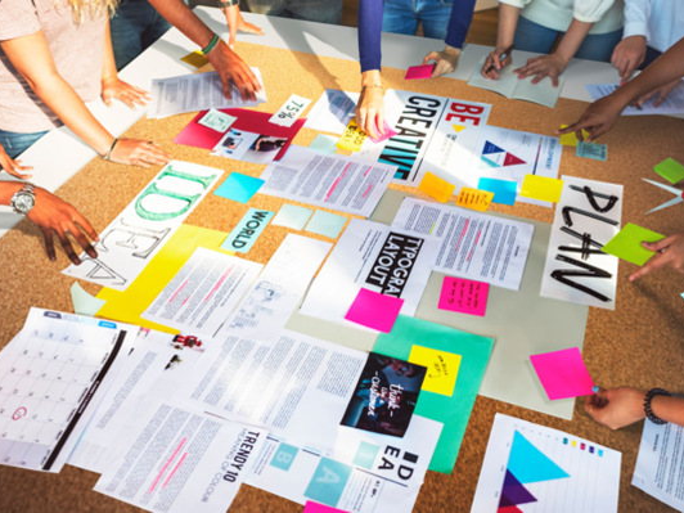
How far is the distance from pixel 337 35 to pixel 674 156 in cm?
101

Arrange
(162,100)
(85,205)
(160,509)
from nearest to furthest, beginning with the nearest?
(160,509) < (85,205) < (162,100)

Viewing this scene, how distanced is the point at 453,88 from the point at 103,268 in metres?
0.97

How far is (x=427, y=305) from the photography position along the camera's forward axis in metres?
0.88

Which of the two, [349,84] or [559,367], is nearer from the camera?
[559,367]

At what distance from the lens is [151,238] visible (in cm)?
102

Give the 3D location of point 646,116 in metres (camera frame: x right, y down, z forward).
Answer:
(0.76, -0.35, 1.23)

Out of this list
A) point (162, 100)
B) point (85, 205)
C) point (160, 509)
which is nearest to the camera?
point (160, 509)

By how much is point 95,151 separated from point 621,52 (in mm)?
1377

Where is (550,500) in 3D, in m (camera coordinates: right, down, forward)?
(0.28, 0.32, 0.66)

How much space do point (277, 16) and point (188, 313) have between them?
49.3 inches

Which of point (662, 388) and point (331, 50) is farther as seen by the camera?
point (331, 50)

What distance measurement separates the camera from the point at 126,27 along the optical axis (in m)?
1.63

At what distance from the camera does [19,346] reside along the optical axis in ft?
2.80

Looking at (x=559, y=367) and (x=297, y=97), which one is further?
(x=297, y=97)

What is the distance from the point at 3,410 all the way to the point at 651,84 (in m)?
1.47

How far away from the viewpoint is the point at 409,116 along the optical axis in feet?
4.17

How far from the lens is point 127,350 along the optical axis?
83cm

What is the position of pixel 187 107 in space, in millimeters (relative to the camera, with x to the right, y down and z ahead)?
(-404, -389, 1323)

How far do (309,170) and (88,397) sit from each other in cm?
63

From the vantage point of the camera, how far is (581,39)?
135 cm

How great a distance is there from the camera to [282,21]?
1640mm

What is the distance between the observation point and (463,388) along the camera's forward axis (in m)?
0.76
